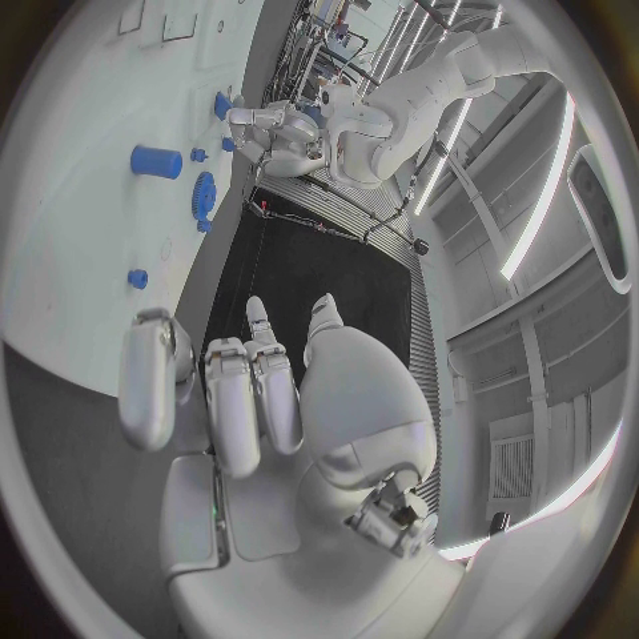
> Out of the spot at [409, 284] and the spot at [310, 240], which is closer in?
A) the spot at [409, 284]
B) the spot at [310, 240]
B)
> Give the depth of the spot at [425, 334] relative to the camera.
A) 3.2 feet
B) 4.9 feet
B)
> Report the depth value at the spot at [454, 333].
A) 4.0 feet
B) 5.7 feet
B)
> distance from camera to the spot at [253, 177]?
A) 1.0 feet
B) 2.0 feet
B)
> what is distance of the spot at [445, 474] to the camera
A) 2.4 feet
B) 6.6 feet
C) 4.0 feet
C)
